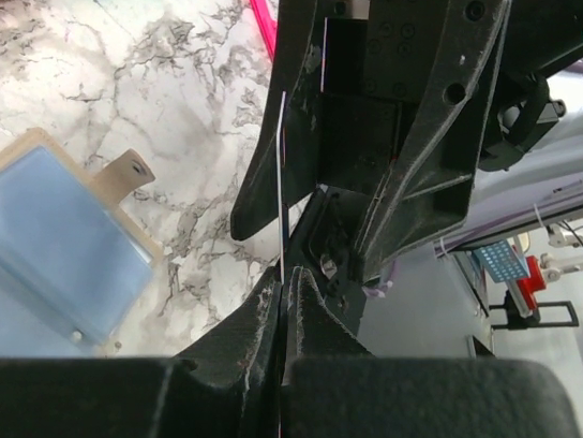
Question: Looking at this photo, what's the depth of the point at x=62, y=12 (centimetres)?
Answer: Roughly 30.9 centimetres from the viewpoint.

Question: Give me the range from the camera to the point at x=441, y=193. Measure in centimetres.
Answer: 21.3 centimetres, roughly.

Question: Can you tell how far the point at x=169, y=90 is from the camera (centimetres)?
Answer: About 37.3 centimetres.

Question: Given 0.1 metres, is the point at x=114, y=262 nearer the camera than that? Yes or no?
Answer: no

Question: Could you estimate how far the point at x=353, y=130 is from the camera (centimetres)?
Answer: I'd say 22.9 centimetres.

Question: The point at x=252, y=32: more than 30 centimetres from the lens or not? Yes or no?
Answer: yes

